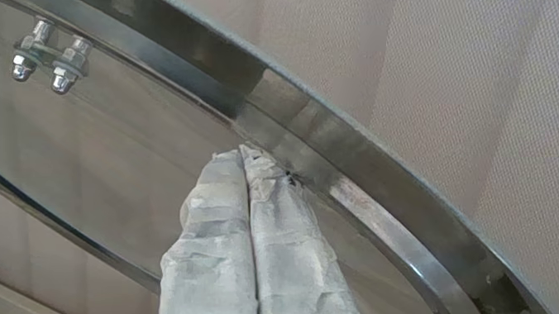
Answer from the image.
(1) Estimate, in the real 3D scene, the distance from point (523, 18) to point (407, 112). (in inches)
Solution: about 2.9 in
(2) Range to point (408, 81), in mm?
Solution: about 322 mm
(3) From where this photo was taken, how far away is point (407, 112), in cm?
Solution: about 32.7 cm
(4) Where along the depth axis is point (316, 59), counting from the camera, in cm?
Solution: about 33.8 cm
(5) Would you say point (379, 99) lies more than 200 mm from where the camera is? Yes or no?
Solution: yes
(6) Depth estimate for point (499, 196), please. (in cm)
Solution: about 32.2 cm
